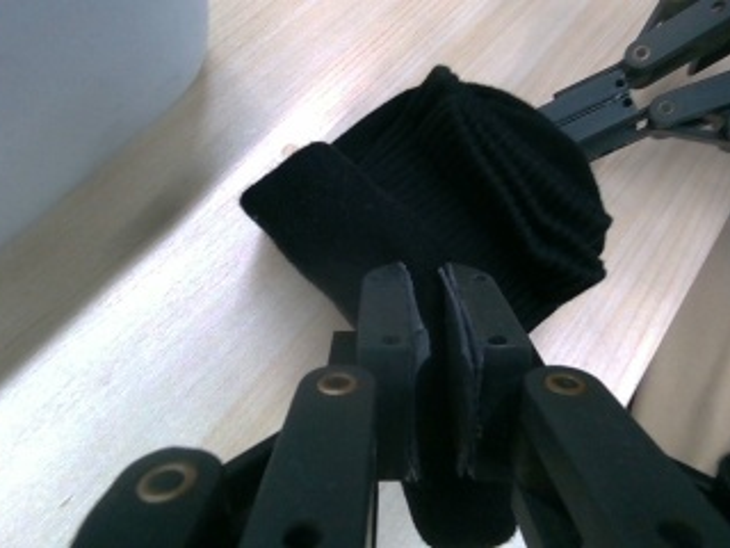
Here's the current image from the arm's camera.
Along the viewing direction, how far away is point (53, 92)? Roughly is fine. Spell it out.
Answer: eleven centimetres
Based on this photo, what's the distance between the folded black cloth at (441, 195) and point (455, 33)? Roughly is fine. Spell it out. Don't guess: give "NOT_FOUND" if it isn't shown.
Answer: nine centimetres
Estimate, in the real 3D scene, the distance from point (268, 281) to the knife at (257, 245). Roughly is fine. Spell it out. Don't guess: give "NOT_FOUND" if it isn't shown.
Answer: NOT_FOUND
